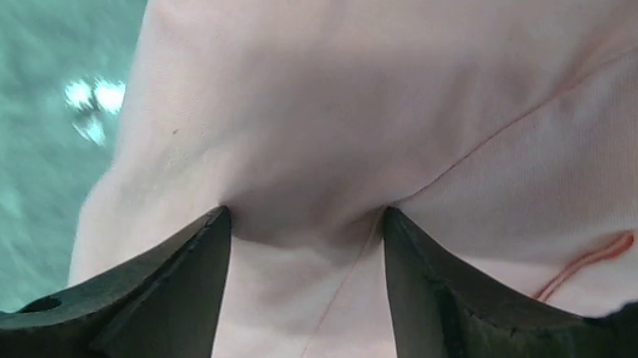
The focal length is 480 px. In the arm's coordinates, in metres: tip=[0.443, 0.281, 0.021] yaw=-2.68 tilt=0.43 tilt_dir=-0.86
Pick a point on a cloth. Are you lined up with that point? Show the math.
Cloth: pixel (460, 46)
Going straight down, the gripper lands at: (305, 218)
Gap right in the image ≈ 0.041 m
Gap up in the image ≈ 0.054 m
Image right, in the arm's axes = (cos(yaw), sin(yaw)) = (cos(-2.68), sin(-2.68)) = (-0.895, -0.445)
Image up, in the arm's axes = (-sin(yaw), cos(yaw)) = (0.445, -0.895)
Move = gap right · image right + gap up · image up = 0.041 · (-0.895, -0.445) + 0.054 · (0.445, -0.895) = (-0.013, -0.067) m
Goal = tip + move = (0.443, 0.281) + (-0.013, -0.067) = (0.430, 0.214) m
Distance to move = √((-0.013)² + (-0.067)²) = 0.068 m
Lined up (within 0.02 m)? 0.068 ≥ 0.02, so no
